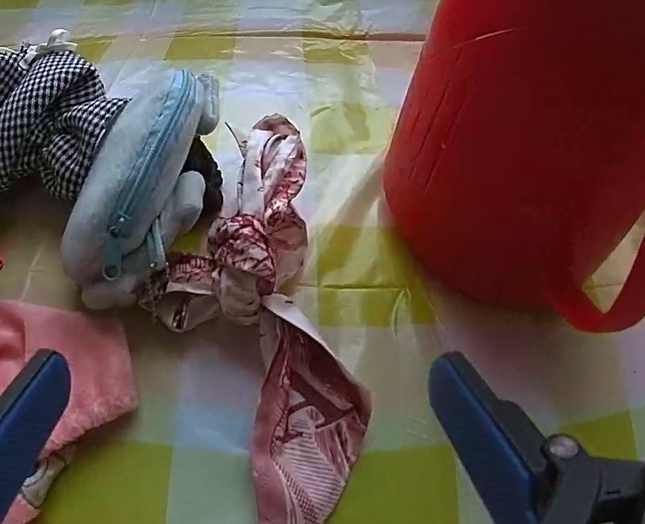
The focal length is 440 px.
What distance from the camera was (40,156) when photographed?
0.18m

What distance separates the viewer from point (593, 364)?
193 mm

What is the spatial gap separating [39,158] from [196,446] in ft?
0.51

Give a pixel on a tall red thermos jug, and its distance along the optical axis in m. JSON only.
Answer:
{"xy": [548, 74], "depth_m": 0.120}

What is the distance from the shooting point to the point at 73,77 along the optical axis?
177 millimetres

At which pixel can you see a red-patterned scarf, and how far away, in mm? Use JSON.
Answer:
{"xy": [287, 327], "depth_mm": 167}

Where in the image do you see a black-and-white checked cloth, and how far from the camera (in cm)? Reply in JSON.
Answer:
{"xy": [12, 130], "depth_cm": 16.1}

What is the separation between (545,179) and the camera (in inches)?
5.59

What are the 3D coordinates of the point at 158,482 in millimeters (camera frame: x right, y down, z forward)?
(-58, 85, 141)

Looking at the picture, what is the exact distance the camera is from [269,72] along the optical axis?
0.986 feet

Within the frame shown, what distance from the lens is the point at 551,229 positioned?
0.16 m

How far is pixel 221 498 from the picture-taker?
0.14m

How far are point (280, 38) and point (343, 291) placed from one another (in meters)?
0.24

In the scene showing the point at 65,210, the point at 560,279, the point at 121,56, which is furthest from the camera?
the point at 121,56

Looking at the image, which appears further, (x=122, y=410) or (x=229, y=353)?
(x=229, y=353)

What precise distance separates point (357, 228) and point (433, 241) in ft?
0.14

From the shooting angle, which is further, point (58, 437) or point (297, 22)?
point (297, 22)

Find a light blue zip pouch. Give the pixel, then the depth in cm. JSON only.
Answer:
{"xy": [139, 186], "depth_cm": 14.4}

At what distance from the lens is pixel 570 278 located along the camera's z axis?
16.8 cm

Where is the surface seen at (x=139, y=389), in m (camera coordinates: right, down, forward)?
(-0.072, 0.053, 0.160)

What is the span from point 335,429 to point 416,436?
34 mm
